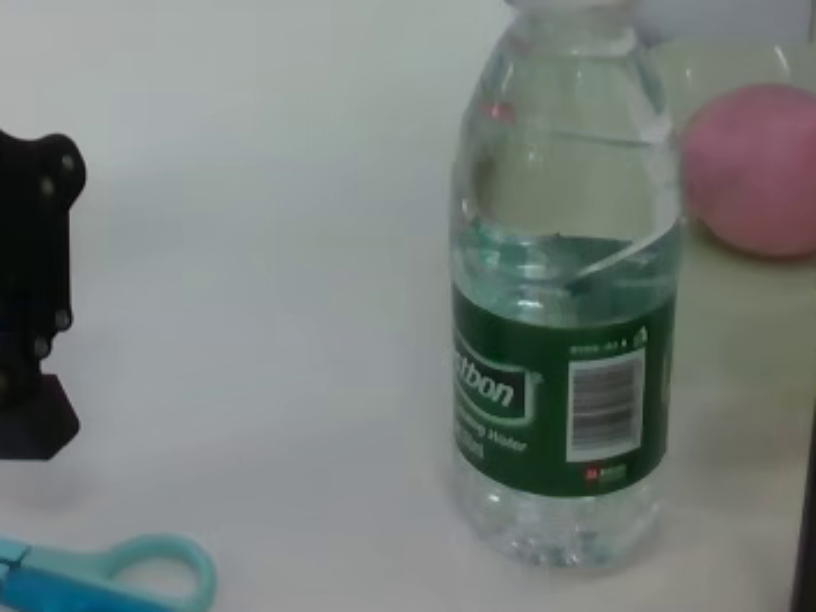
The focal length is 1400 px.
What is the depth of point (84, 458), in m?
0.444
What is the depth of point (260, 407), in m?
0.464
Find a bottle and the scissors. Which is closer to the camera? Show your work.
Bottle: pixel (565, 229), depth ≈ 34.3 cm
Scissors: pixel (56, 587), depth ≈ 38.4 cm
Compare the depths: 34.3 < 38.4
Closer: bottle
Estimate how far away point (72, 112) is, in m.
0.689
